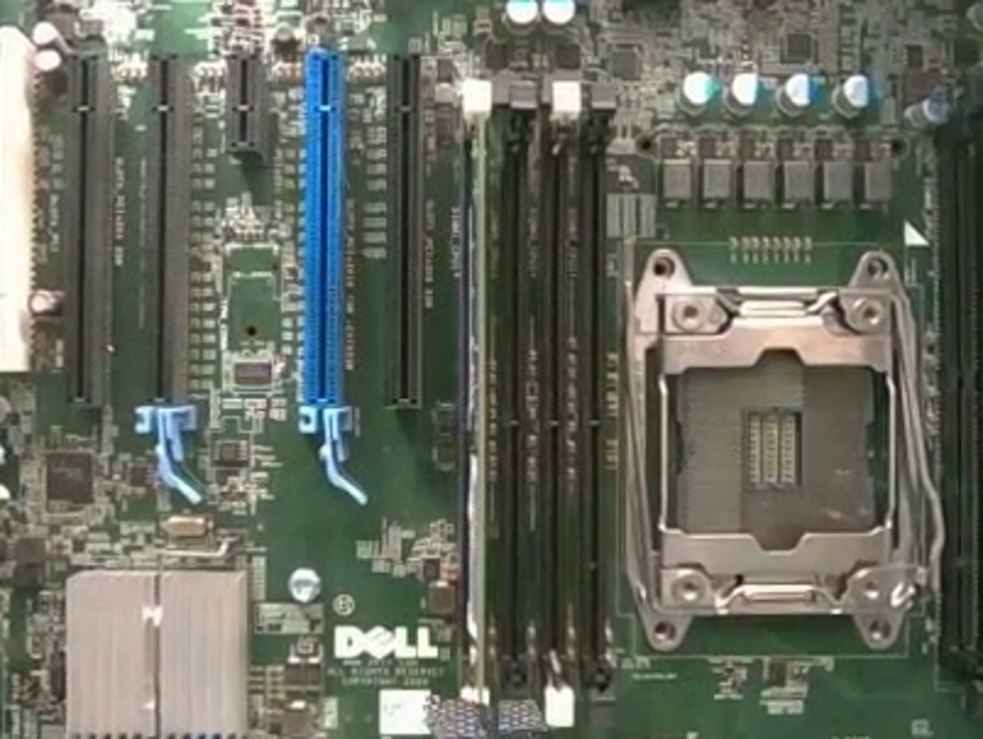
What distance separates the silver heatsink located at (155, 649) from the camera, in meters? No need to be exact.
~0.24 meters

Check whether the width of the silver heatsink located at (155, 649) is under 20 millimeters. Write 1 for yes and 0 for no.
0

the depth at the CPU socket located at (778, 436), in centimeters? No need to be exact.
~25 centimeters

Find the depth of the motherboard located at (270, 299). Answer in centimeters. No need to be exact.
~25 centimeters

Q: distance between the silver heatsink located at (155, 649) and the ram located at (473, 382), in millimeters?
~105 millimeters

